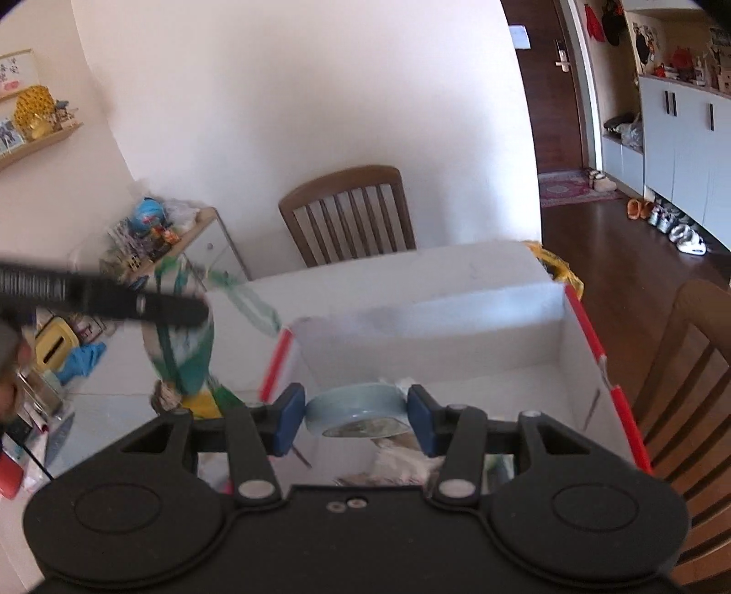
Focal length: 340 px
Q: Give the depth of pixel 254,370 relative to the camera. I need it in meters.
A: 0.485 meters.
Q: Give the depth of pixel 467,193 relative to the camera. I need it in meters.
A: 1.202 meters.
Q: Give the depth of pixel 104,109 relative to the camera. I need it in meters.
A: 1.011 meters.
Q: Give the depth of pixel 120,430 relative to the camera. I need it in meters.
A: 0.460 meters.
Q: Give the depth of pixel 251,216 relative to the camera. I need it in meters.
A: 1.344 meters.
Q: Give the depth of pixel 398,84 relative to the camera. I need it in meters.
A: 0.973 meters.
